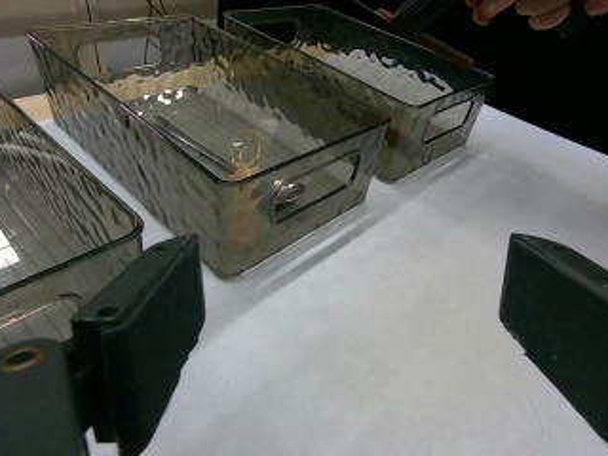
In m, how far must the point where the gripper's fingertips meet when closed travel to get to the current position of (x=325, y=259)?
0.179

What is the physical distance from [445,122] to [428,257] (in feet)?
0.501

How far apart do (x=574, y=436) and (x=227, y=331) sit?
19.7 centimetres

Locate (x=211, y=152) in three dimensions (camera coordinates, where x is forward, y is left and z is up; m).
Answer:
(0.372, 0.082, 0.067)

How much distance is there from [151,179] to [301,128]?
15.1cm

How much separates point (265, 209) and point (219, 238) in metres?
0.031

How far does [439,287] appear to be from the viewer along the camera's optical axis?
0.283 meters

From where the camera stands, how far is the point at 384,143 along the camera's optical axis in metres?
0.356

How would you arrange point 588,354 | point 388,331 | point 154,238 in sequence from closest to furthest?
point 588,354
point 388,331
point 154,238

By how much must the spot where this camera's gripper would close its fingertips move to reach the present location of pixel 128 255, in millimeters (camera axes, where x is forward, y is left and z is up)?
(67, 90, -4)

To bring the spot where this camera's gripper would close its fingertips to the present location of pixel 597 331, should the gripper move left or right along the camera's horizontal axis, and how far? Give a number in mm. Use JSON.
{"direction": "right", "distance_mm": 37}

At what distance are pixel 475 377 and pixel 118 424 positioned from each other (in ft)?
0.716

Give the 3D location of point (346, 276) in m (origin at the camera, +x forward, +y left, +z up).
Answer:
(0.281, -0.029, -0.033)

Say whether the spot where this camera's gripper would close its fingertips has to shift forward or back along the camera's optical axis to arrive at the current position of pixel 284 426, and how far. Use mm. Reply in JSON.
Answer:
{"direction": "forward", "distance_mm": 87}

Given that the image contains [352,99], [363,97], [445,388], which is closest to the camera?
[445,388]

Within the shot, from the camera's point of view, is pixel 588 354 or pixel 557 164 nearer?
pixel 588 354

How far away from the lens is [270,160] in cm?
37.6

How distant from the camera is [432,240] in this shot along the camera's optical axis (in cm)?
32.1

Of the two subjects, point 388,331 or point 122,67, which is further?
point 122,67

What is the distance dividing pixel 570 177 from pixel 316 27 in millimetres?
365

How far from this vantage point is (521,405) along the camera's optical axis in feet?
0.731

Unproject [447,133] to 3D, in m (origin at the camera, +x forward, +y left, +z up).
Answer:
(0.398, -0.141, 0.092)

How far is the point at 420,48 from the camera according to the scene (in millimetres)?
454

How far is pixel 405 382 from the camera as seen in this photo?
0.225 meters

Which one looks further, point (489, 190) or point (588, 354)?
point (489, 190)

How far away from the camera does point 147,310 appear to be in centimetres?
6.9

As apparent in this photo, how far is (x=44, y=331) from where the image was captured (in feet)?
0.565
